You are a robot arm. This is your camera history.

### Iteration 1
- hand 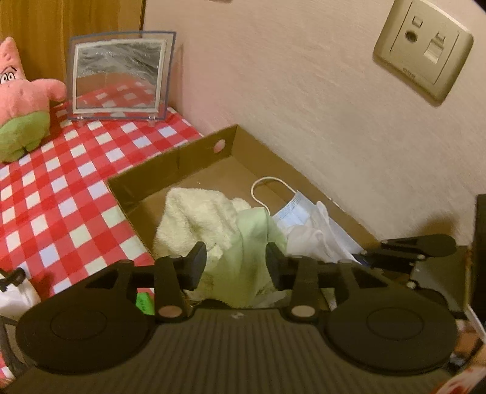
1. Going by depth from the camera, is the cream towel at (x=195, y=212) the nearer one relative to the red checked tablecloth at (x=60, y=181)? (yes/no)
Yes
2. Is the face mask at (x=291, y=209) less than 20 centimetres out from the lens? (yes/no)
No
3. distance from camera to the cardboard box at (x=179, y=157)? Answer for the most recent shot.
28.9 centimetres or so.
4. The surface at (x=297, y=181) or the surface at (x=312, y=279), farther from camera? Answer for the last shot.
The surface at (x=297, y=181) sits farther back.

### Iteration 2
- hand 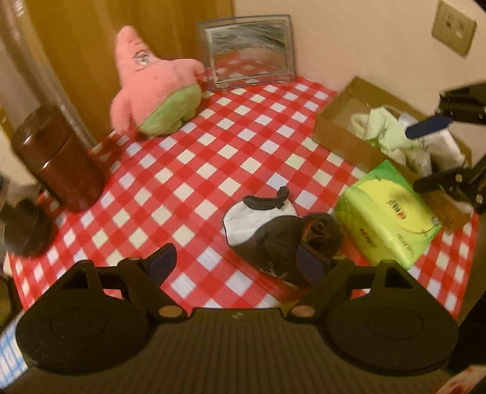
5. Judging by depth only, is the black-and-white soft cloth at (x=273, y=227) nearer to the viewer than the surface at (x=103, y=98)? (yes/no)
Yes
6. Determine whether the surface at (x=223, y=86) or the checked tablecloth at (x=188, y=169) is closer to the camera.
It looks like the checked tablecloth at (x=188, y=169) is nearer.
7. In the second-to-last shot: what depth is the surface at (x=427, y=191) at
17.7 centimetres from the camera.
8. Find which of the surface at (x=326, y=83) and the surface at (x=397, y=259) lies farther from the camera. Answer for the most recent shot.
The surface at (x=326, y=83) is more distant.
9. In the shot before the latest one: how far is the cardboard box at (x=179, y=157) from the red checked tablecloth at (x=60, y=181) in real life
20.2 centimetres
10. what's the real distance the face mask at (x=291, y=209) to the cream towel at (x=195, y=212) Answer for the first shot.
The distance is about 15.3 centimetres.
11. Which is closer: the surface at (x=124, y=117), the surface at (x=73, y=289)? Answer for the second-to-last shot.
The surface at (x=73, y=289) sits closer.
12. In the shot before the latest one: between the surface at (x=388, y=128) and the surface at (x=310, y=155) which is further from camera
The surface at (x=310, y=155) is farther.
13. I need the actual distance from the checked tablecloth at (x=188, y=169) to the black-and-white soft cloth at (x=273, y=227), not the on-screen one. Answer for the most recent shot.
Just about 20.5 centimetres.
